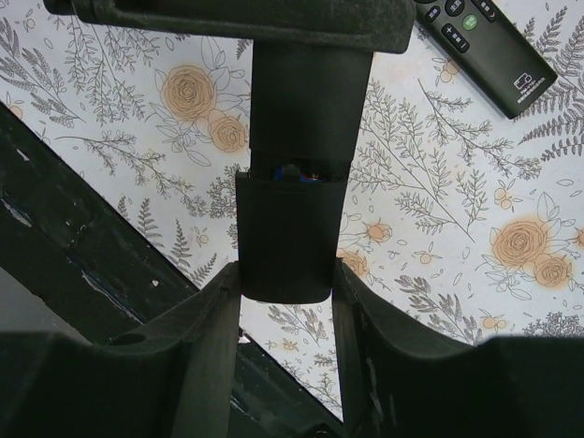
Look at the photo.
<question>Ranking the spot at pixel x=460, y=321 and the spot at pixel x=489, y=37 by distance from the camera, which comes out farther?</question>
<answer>The spot at pixel x=460, y=321.</answer>
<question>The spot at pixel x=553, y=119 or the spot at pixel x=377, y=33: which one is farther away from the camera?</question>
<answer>The spot at pixel x=553, y=119.</answer>
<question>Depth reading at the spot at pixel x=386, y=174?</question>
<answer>Approximately 0.288 m.</answer>
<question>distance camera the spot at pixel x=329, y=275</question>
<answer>Approximately 0.145 m.</answer>
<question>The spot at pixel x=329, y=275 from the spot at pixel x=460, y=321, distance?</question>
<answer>Approximately 0.238 m.</answer>
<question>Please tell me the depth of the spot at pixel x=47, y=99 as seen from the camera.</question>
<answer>Approximately 0.280 m.</answer>
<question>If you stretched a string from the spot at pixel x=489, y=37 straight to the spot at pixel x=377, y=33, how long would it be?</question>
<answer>Approximately 0.188 m.</answer>
